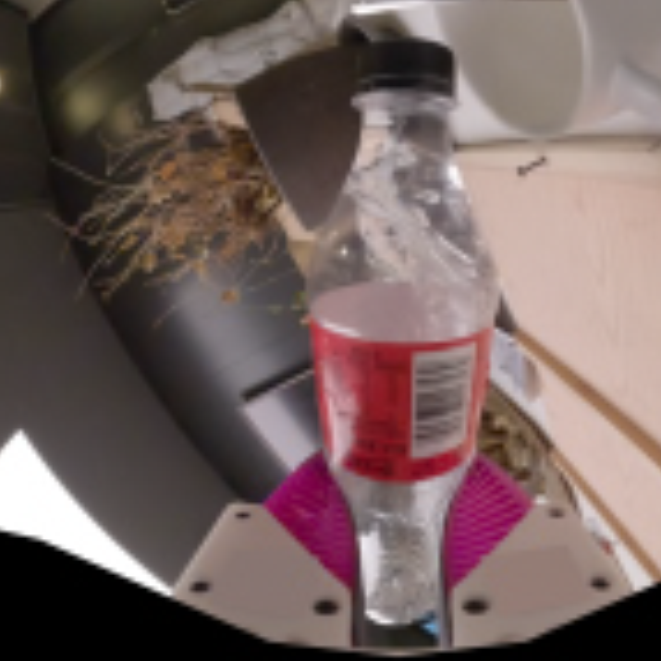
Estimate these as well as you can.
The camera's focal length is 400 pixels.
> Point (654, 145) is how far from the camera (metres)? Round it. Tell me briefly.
0.13 m or so.
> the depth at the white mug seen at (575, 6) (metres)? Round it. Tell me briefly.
That's 0.06 m.
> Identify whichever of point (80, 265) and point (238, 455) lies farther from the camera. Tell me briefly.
Point (238, 455) is farther.
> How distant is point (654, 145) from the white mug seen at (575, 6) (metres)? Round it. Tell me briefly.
0.11 m or so.
